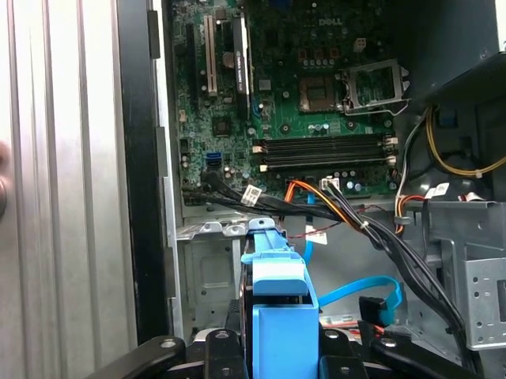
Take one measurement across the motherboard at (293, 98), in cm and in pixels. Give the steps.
True size ~ 24.7 cm
Opposite edges: (176, 98), (402, 98)
Apparent size = 402 - 176 = 226 px
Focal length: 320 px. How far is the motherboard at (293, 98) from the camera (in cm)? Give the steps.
Depth = focal length * true size / apparent size = 320 * 24.7 / 226 = 35.0 cm
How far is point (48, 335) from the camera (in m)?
0.358
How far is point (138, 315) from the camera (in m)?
0.189
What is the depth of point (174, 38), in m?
0.354
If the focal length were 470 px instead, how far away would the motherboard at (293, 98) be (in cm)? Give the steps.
Depth = focal length * true size / apparent size = 470 * 24.7 / 226 = 51.4 cm
